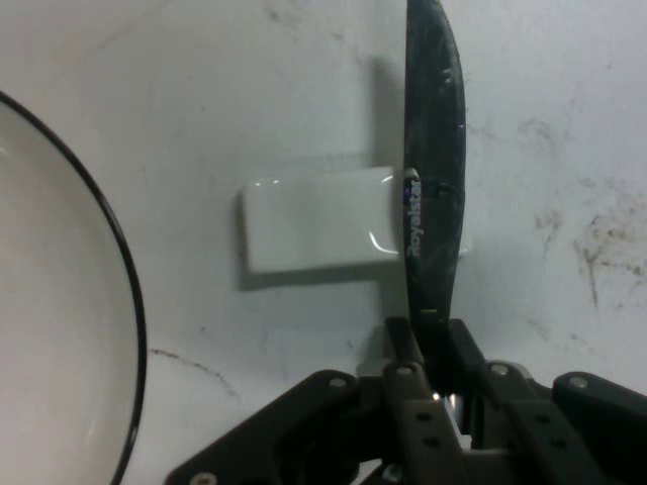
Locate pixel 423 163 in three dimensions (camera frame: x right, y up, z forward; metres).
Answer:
(0.028, 0.022, 0.173)

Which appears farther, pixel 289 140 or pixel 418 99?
pixel 289 140

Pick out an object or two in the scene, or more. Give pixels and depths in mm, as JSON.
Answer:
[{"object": "knife", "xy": [434, 193], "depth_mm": 173}, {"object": "plate", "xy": [61, 304], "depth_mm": 195}]

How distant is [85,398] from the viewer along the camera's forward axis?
195 mm

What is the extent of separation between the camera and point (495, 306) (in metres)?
0.20

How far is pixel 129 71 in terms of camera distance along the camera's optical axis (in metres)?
0.20

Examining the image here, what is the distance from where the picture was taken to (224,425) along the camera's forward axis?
0.20m

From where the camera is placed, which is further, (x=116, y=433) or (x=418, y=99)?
(x=116, y=433)

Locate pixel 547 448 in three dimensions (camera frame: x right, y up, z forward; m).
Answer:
(0.036, -0.033, 0.100)

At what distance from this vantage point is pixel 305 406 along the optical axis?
0.12 meters

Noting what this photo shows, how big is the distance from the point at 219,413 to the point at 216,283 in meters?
0.04

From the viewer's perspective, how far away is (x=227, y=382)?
0.657 ft

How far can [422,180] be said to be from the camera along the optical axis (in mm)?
173

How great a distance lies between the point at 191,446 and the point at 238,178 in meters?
0.09

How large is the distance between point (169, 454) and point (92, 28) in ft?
0.46

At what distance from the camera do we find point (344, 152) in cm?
20.3

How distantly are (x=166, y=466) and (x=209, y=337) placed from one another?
4.3cm

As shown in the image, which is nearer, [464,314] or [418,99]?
[418,99]
